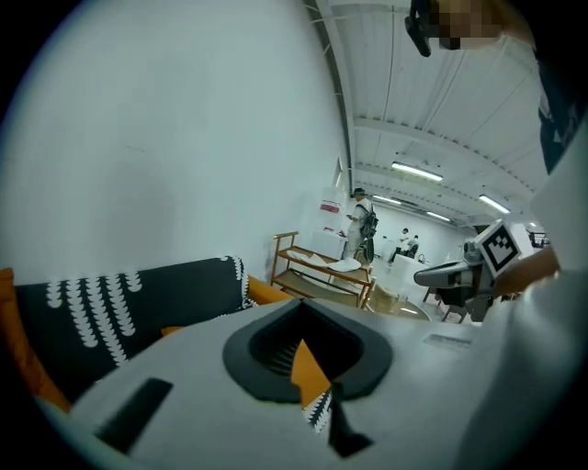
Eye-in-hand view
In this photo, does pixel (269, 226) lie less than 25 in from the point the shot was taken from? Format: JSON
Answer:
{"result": false}
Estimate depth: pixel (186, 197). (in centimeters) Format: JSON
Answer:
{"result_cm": 40.9}
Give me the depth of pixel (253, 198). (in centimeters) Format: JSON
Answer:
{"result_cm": 73.6}
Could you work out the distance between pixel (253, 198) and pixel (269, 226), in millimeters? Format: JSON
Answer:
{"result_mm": 273}
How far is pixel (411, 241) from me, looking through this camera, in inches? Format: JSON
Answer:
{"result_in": 162.8}
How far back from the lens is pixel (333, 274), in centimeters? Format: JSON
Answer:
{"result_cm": 79.0}
